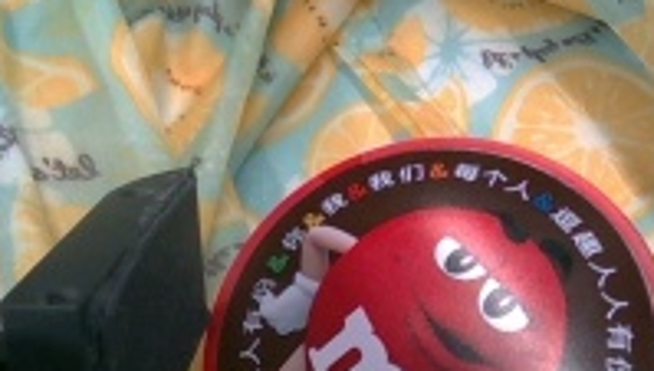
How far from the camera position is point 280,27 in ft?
0.714

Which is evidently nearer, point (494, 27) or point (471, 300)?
point (471, 300)

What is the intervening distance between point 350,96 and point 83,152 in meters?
0.094

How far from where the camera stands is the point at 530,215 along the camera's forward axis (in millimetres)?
82

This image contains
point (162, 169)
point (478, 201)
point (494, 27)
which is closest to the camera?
point (478, 201)

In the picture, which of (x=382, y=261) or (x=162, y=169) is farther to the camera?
(x=162, y=169)

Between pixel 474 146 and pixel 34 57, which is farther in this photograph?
pixel 34 57

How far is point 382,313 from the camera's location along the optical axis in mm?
95

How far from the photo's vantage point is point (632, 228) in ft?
0.260

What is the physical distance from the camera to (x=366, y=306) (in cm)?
9.6

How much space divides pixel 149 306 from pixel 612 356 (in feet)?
0.165

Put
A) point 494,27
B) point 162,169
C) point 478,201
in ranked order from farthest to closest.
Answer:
1. point 494,27
2. point 162,169
3. point 478,201

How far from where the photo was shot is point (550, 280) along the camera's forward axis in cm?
8.1

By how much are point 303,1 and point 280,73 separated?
0.085 feet

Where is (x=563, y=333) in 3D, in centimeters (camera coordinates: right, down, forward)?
(2.9, 1.8, 8.4)

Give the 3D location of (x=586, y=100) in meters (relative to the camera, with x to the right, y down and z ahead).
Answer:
(0.070, -0.023, 0.187)

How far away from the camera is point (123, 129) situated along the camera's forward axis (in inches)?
5.54

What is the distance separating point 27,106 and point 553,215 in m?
0.106

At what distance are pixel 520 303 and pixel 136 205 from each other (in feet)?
0.159

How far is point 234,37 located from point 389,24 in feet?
0.161

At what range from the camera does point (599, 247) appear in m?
0.078

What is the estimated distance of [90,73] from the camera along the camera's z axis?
149 millimetres

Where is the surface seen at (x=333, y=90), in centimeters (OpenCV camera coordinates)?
(0.3, -2.8, 21.5)
